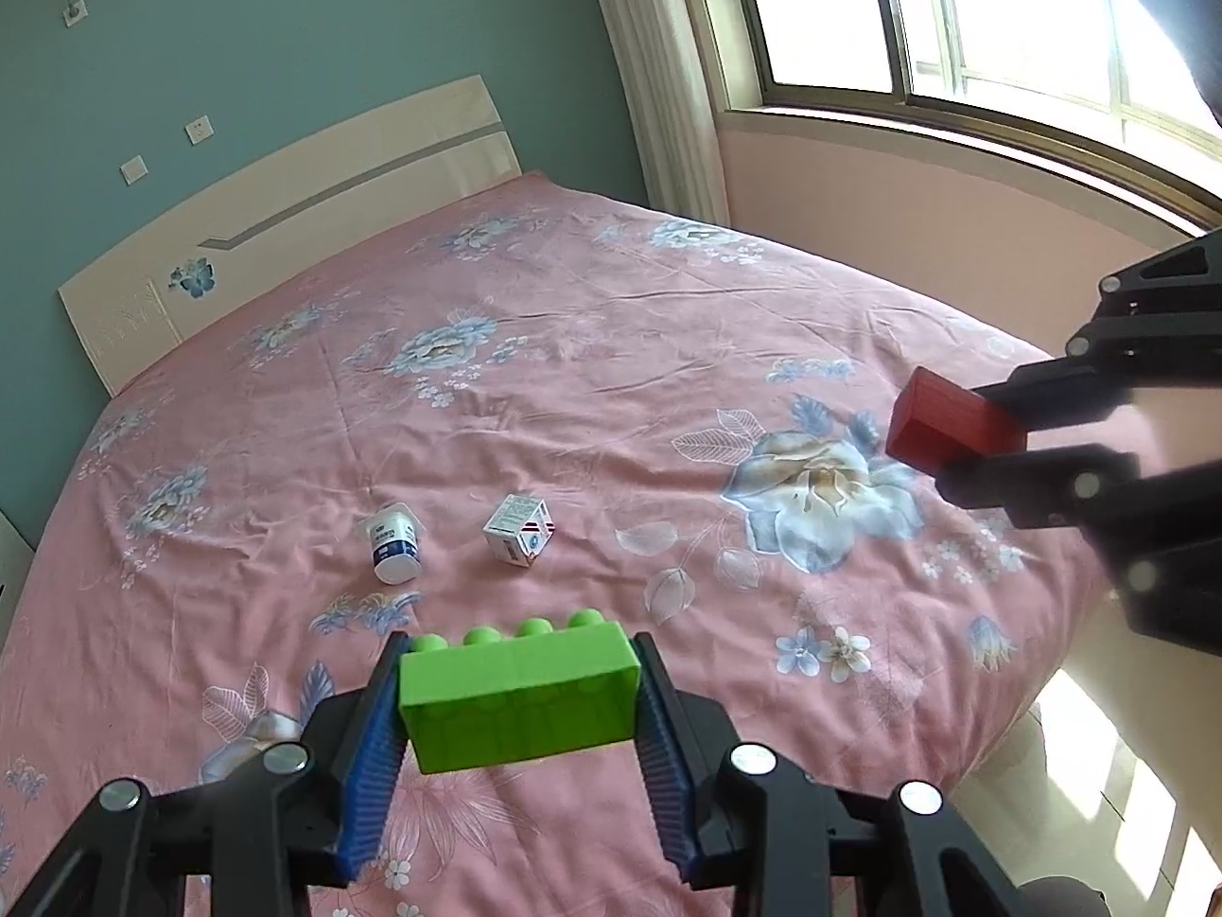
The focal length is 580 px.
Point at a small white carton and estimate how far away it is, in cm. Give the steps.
Position in the image: (519, 530)
Edges: (498, 557), (541, 500)
Span in the image = sqrt((541 - 498)**2 + (557 - 500)**2) = 71 px
Real span ~ 7.2 cm
Depth = focal length * real span / span in the image = 580 * 7.2 / 71 = 58.8 cm
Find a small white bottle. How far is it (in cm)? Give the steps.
Position in the image: (394, 544)
Edges: (387, 507), (404, 582)
Span in the image = sqrt((404 - 387)**2 + (582 - 507)**2) = 77 px
Real span ~ 8.4 cm
Depth = focal length * real span / span in the image = 580 * 8.4 / 77 = 63.3 cm
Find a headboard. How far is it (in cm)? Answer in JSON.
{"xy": [291, 229], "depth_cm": 180.2}
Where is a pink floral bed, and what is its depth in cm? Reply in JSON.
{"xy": [614, 368], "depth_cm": 81.0}
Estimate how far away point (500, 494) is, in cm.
68.4
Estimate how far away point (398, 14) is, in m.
1.520
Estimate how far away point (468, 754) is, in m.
0.102
